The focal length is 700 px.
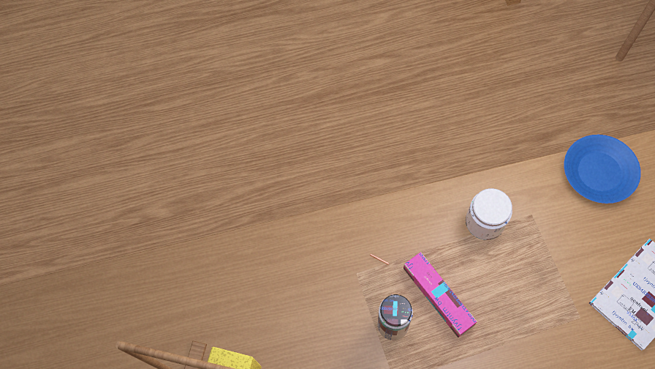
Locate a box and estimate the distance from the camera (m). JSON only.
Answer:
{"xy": [439, 294], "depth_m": 1.459}

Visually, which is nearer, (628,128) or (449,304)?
(449,304)

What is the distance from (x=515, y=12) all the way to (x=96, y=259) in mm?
1689

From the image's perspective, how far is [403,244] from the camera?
1546mm

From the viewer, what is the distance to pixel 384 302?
1.34 meters

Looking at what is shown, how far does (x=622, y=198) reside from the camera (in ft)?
5.05

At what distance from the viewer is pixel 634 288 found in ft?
4.83

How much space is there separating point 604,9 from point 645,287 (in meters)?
1.40

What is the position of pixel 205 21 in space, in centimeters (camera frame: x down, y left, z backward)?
(-60.0, 45.1, -259.8)

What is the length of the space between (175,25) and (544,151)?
1.39 metres

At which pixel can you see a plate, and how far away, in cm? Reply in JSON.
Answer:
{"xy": [602, 168], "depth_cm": 158.6}

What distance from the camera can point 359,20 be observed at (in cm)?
256.7

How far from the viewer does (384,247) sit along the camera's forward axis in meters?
1.54

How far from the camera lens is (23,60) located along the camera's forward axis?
257.1 centimetres

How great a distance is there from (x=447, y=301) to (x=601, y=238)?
37.7 cm

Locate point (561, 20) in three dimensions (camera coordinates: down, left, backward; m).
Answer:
(-0.586, -0.838, -2.527)

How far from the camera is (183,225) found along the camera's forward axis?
2.30m

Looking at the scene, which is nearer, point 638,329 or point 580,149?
point 638,329

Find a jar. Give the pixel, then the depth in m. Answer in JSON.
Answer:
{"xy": [488, 214], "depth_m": 1.457}

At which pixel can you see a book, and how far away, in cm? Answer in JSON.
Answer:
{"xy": [631, 297], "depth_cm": 146.6}
